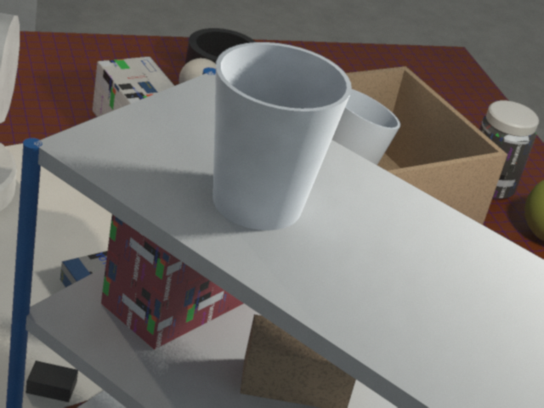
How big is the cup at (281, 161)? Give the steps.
Actual size ≈ 11.7 cm
Edge pixels: (280, 227), (284, 44)
Apparent size = √((284 - 280)² + (227 - 44)²) = 183 px
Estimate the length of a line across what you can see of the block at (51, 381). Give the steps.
Actual size ≈ 3.0 cm
Edge pixels: (48, 397), (55, 364)
Apparent size = √((55 - 48)² + (397 - 364)²) = 34 px
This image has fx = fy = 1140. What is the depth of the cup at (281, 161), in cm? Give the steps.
Depth = focal length × actual size / apparent size = 1140 × 11.7 / 183 = 72.9 cm
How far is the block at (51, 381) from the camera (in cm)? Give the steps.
Depth = focal length × actual size / apparent size = 1140 × 3.0 / 34 = 100.6 cm
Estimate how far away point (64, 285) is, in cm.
112.1
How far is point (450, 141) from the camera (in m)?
1.32
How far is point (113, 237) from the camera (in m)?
0.82
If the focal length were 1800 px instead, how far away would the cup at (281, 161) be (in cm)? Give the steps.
Depth = focal length × actual size / apparent size = 1800 × 11.7 / 183 = 115.1 cm
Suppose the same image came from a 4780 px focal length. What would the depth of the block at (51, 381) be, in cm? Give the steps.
Depth = focal length × actual size / apparent size = 4780 × 3.0 / 34 = 421.8 cm
